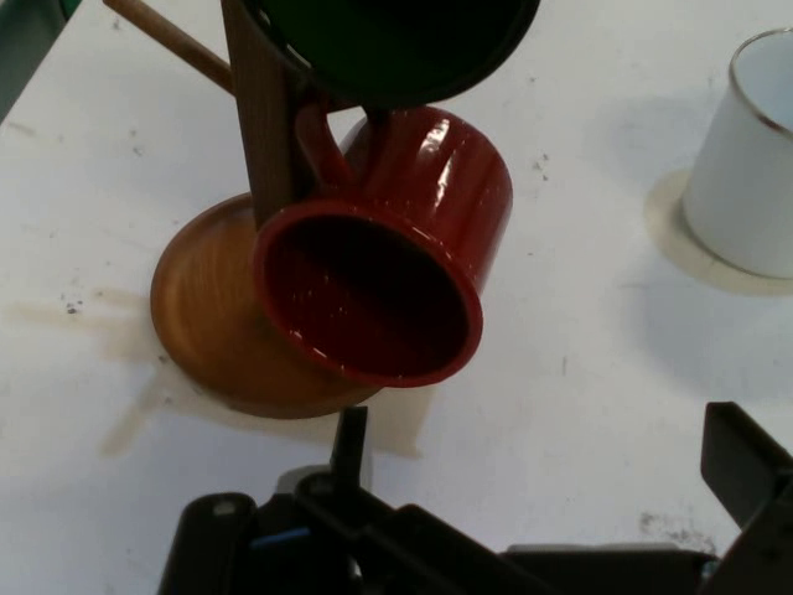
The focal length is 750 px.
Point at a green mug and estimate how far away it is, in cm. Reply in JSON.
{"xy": [376, 52], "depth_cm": 23.8}
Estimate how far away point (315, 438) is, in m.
0.360
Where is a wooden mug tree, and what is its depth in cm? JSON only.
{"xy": [213, 327], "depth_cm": 38.4}
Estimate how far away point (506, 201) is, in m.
0.334
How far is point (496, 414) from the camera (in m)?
0.371
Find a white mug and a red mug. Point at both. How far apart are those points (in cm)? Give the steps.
White mug: at (739, 192), depth ≈ 40.3 cm
Red mug: at (369, 267), depth ≈ 36.8 cm
Gap across the image ≈ 20.0 cm
Depth gap = 40.3 - 36.8 = 3.5 cm
Total distance = √(gap across the image² + depth gap²) = √(20.0² + 3.5²) = 20.3 cm
